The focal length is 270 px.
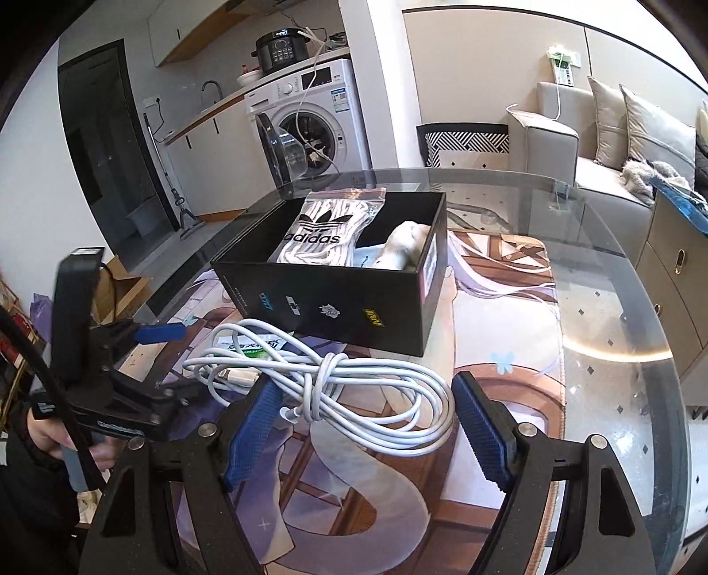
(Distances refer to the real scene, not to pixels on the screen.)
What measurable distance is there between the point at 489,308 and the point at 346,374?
0.489 feet

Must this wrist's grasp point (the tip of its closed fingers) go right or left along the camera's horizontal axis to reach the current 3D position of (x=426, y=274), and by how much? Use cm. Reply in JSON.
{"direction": "right", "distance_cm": 3.5}

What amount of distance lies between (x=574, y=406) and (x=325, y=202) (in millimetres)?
254

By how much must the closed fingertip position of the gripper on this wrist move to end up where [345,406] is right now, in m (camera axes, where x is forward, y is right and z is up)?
(0.041, -0.015, -0.029)

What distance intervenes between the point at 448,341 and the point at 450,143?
5.142 feet

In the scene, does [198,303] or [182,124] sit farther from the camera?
[182,124]

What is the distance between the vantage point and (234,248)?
0.223m

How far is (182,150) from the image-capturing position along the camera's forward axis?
1503 mm

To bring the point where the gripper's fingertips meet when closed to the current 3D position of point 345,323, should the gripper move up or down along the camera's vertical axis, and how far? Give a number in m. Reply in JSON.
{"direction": "up", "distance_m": 0.024}

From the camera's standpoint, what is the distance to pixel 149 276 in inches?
60.75

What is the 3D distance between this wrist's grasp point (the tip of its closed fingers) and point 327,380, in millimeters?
29

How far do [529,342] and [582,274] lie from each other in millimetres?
130

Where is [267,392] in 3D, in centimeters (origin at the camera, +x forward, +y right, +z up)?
(9.8, -3.9, -3.4)

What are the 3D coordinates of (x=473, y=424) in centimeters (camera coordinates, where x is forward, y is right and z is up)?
(8.6, 3.8, -4.3)

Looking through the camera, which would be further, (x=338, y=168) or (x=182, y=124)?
(x=182, y=124)

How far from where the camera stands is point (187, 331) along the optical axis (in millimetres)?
262

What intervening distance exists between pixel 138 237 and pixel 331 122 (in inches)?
115.53

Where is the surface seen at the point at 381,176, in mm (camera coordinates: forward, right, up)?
(544, 30, 283)

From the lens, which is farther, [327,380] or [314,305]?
[314,305]

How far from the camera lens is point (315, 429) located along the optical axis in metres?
0.162

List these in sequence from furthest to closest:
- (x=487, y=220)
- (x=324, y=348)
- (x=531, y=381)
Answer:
1. (x=487, y=220)
2. (x=324, y=348)
3. (x=531, y=381)

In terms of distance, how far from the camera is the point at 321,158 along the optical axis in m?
1.154

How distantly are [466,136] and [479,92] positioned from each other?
0.976ft

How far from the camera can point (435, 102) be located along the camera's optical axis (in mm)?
1209

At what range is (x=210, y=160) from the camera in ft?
4.926

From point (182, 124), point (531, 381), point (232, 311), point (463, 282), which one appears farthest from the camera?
point (182, 124)

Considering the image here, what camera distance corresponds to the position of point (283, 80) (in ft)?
2.919
